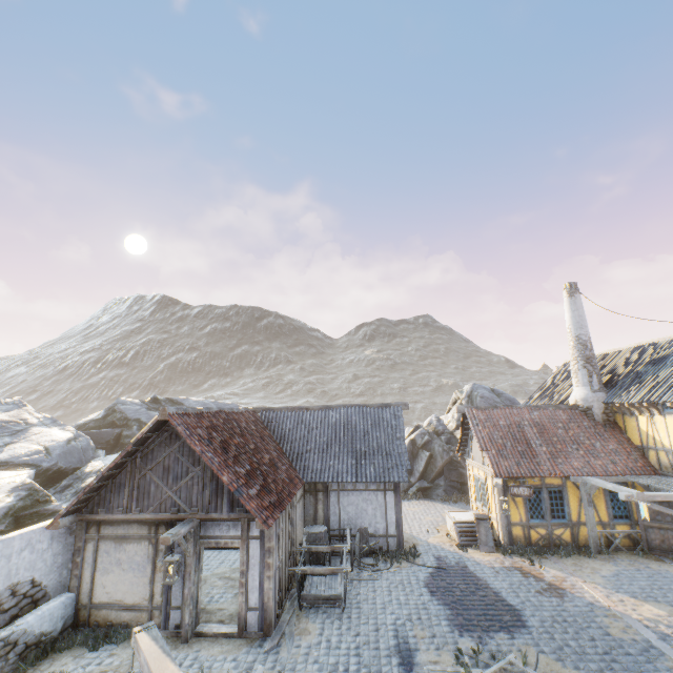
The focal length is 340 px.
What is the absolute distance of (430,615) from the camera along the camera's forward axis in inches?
383

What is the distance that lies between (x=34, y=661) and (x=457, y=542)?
47.1ft

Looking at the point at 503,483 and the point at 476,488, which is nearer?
the point at 503,483

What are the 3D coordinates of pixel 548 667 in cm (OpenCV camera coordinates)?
(486, 759, 772)

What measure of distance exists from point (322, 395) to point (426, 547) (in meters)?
61.1

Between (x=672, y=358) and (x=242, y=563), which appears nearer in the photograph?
(x=242, y=563)

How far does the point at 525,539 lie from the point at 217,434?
13.2m

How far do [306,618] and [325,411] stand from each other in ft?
27.1

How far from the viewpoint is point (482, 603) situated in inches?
404

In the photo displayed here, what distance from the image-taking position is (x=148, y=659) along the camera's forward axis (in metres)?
4.08

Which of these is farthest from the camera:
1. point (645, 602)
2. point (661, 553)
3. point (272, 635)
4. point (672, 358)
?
point (672, 358)

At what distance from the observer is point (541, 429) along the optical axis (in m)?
15.9

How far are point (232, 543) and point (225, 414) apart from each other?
4757 millimetres

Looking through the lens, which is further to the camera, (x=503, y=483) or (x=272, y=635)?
(x=503, y=483)

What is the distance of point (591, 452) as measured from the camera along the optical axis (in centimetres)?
1479

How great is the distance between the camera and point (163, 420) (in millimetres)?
9711

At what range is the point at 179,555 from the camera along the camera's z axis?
8.23 m

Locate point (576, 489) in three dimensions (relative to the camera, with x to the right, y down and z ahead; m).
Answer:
(10.13, 6.45, 14.18)

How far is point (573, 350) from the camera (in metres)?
17.3

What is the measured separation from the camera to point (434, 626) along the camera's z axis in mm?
9258

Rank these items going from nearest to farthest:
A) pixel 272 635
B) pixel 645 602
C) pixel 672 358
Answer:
pixel 272 635 → pixel 645 602 → pixel 672 358

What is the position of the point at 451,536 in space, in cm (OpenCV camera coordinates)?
(531, 923, 1551)

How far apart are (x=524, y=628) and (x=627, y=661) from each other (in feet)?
6.99
